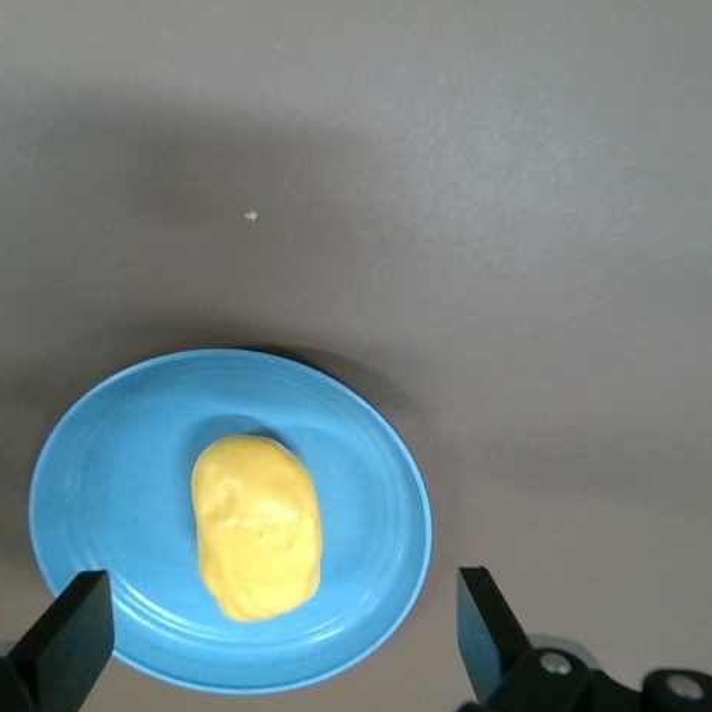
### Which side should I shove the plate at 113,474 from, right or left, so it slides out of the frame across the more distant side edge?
Left.

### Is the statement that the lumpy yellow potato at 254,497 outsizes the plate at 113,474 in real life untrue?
Yes.

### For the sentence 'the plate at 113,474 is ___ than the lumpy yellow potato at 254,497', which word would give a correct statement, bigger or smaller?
Bigger.

